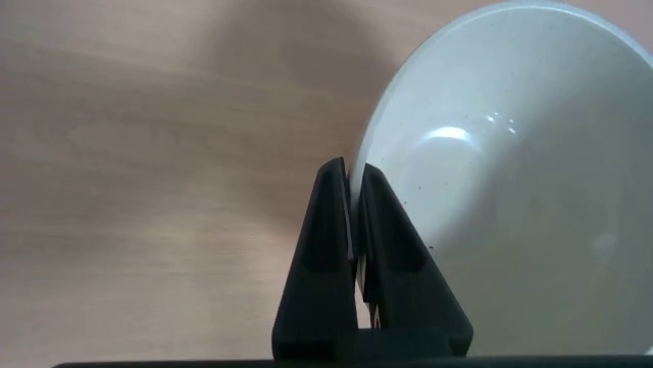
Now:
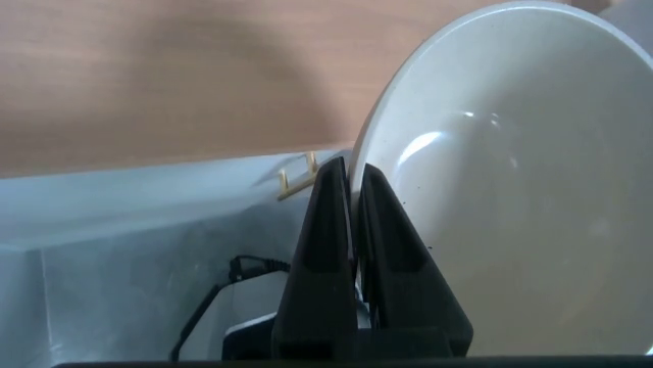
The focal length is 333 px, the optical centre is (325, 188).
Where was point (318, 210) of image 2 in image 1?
on the gripper
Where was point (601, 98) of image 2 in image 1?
out of view
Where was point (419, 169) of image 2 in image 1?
moved
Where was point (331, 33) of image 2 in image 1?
hidden
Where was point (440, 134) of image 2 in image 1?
moved
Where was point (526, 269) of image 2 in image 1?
out of view
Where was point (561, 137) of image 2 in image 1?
out of view
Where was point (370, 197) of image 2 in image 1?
on the gripper
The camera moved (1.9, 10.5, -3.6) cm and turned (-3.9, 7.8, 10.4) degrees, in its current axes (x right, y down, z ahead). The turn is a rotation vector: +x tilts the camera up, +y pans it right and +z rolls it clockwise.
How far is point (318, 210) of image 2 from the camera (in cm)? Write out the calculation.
In image 1: it moves with the camera, so can't triangulate
Estimated depth ≈ 9.3 cm
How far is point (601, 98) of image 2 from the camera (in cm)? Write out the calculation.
In image 1: out of view, so can't triangulate
Estimated depth ≈ 13.4 cm
